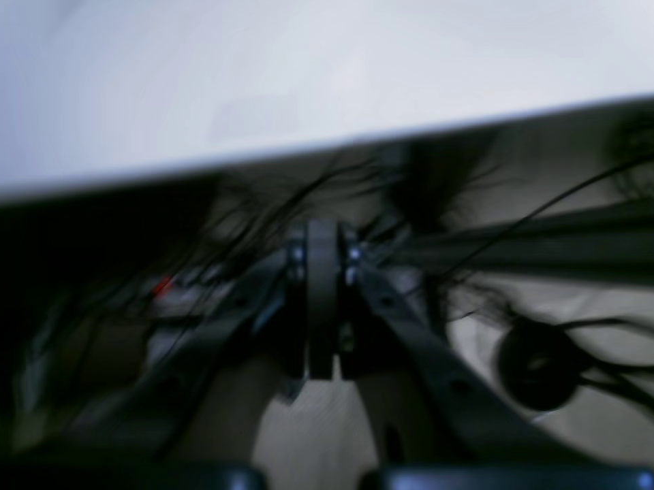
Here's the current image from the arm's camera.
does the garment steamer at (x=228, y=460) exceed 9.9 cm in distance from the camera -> Not in view
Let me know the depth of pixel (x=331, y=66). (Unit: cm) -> 14.4
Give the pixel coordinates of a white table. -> (x=283, y=82)
